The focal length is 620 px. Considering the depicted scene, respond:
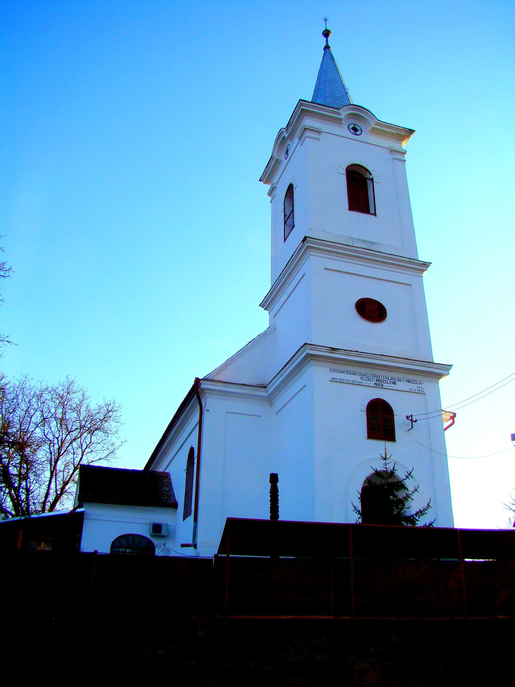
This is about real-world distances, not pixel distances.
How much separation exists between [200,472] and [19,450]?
9395 millimetres

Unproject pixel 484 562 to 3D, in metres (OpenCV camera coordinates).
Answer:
(3.84, 3.71, 10.45)

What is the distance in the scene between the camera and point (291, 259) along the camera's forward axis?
1892 cm

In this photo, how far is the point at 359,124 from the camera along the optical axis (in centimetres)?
2148

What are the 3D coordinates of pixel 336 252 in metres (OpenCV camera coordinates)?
(2.35, -2.70, 18.30)

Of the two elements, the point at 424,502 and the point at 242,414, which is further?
the point at 242,414

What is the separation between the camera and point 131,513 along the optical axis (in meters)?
19.8

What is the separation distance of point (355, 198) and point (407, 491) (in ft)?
32.5

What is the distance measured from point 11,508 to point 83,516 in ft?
33.8

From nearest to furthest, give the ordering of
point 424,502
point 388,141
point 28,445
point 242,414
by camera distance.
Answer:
point 424,502 < point 242,414 < point 388,141 < point 28,445

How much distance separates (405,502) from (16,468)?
1858cm

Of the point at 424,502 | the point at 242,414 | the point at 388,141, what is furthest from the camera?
the point at 388,141

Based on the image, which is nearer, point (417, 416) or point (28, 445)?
point (417, 416)

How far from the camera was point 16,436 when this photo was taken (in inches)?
959

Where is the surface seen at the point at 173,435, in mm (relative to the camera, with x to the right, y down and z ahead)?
(-3119, 3384, 22797)

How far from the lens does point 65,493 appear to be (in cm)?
2898

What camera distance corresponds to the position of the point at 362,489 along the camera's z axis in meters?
15.0

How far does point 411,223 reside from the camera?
2009 centimetres

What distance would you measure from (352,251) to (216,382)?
5637 millimetres

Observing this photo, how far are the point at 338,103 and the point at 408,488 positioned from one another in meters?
14.8

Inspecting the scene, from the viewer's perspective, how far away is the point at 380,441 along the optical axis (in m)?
15.7

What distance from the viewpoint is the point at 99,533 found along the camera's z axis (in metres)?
19.2
